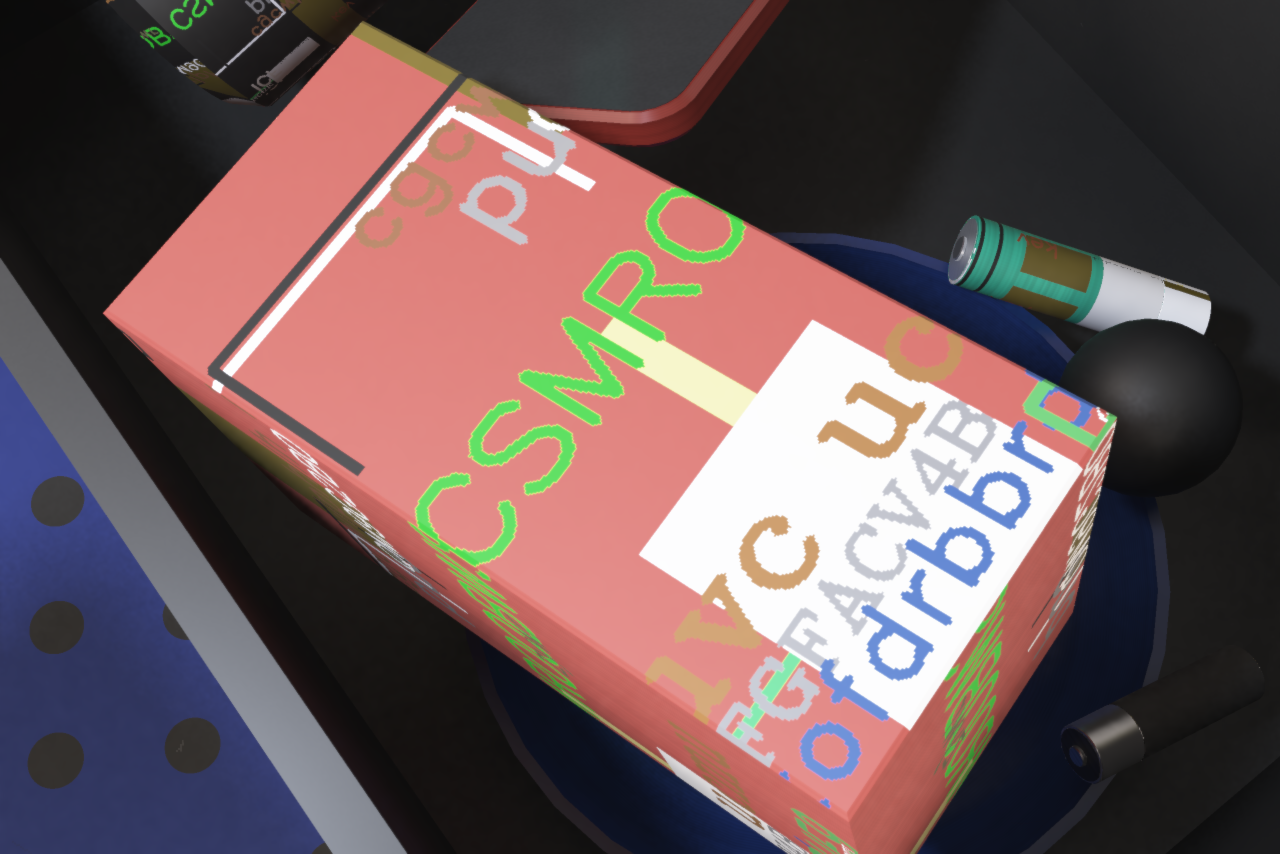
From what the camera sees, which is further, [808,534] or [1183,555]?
[1183,555]

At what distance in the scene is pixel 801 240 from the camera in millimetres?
411

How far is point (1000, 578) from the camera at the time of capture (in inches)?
8.35

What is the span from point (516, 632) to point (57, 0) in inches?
11.82

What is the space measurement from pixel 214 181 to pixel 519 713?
7.48 inches

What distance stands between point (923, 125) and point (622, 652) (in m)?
0.294

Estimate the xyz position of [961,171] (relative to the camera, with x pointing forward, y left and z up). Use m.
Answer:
(0.465, -0.096, 0.076)

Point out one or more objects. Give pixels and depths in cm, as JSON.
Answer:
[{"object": "ball", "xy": [1159, 404], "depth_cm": 35.4}, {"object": "box", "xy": [634, 443], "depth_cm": 23.0}]

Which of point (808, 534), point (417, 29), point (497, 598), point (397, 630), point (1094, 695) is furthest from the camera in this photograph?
point (417, 29)

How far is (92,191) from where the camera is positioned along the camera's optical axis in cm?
45.7

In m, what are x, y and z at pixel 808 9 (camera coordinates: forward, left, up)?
(0.482, -0.052, 0.129)

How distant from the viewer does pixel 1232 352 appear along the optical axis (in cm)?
44.8

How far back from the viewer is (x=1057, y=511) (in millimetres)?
218

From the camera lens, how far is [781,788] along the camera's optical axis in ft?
0.713

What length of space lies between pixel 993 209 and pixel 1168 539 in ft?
0.355

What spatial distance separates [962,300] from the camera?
1.351 ft

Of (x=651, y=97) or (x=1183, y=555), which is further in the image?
(x=1183, y=555)

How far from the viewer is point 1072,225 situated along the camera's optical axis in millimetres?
460
